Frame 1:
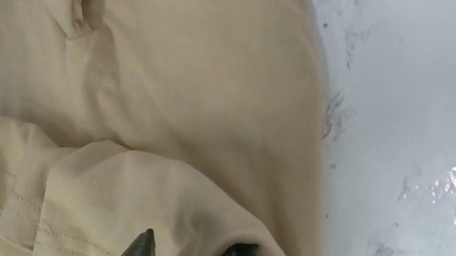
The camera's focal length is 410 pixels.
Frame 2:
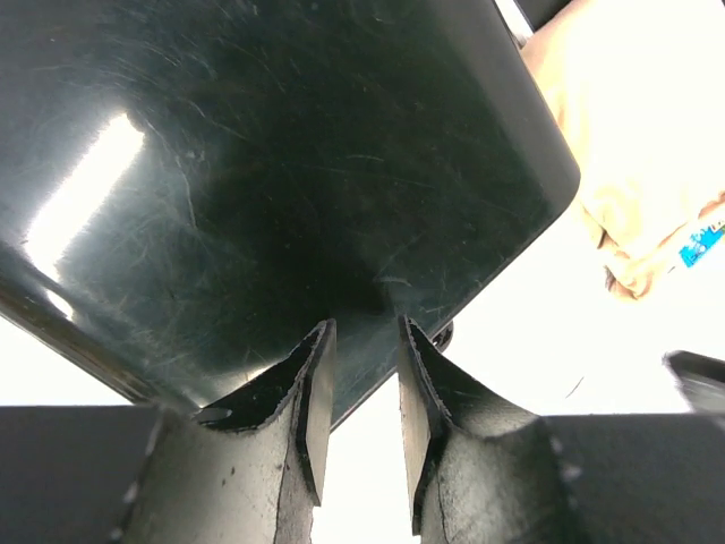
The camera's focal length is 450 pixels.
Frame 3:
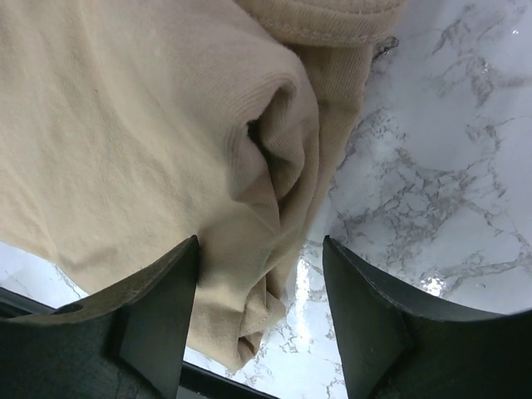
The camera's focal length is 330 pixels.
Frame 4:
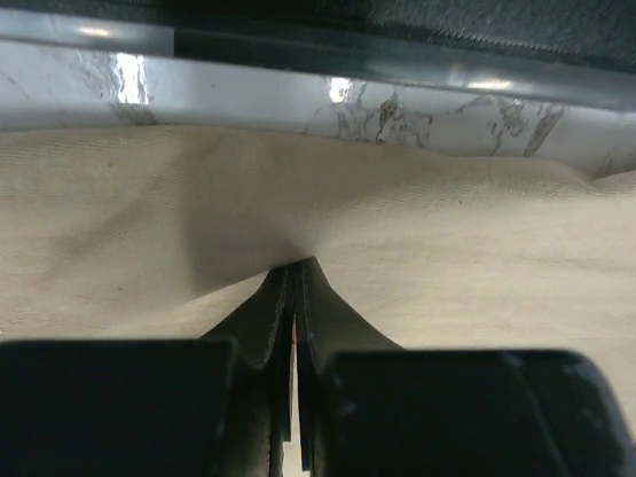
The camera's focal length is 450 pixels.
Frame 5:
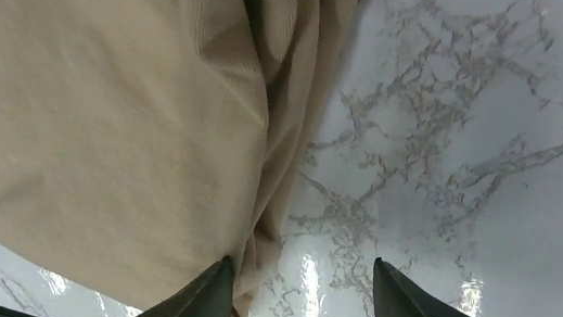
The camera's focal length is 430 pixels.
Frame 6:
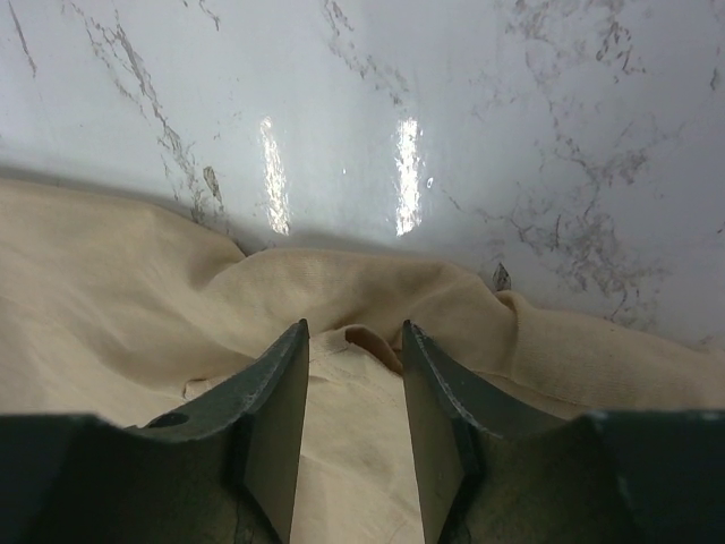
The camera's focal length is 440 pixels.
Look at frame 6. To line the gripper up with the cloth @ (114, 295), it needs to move 13.4 centimeters left.
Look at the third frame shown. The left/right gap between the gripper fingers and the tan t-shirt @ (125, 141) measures 5.8 centimeters left.
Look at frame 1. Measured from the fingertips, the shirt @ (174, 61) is 8.9 centimeters away.
